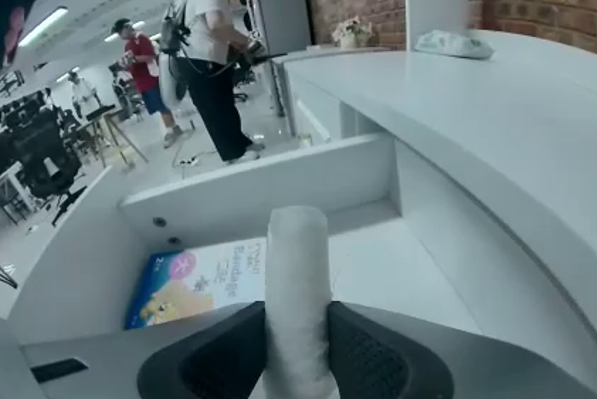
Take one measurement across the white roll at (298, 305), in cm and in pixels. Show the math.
Real size ≈ 3.1 cm
Endpoints: (265, 305), (328, 305)
Size in pixels = 328 - 265 = 63 px
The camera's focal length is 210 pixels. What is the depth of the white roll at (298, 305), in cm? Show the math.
Depth = focal length * real size / size in pixels = 210 * 3.1 / 63 = 10.3 cm
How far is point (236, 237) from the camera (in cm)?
22.5
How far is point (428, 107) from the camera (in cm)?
12.2
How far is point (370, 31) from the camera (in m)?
1.02
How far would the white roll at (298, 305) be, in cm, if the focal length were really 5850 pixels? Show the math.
Depth = focal length * real size / size in pixels = 5850 * 3.1 / 63 = 287.9 cm
